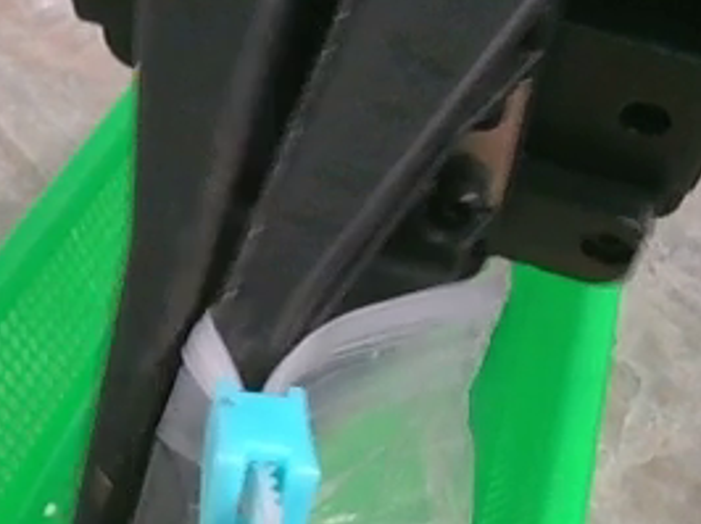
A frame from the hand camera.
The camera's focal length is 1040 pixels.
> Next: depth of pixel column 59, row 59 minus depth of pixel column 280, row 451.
62.7 cm.
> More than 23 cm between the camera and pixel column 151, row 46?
No.
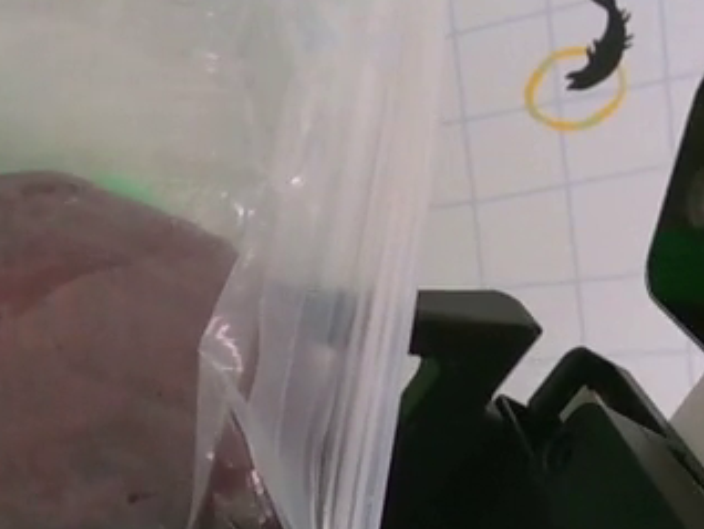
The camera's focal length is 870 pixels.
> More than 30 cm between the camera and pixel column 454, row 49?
Yes.
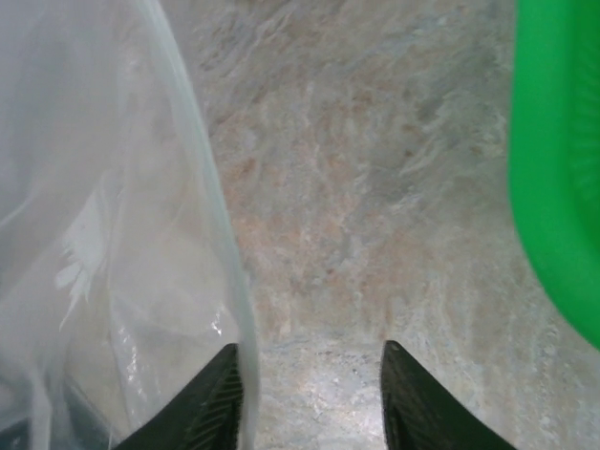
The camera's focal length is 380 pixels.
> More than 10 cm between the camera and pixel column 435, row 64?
Yes.
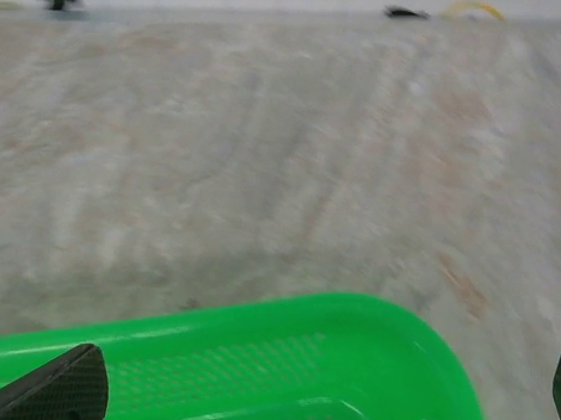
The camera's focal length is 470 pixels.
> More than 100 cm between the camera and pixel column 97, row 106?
No.
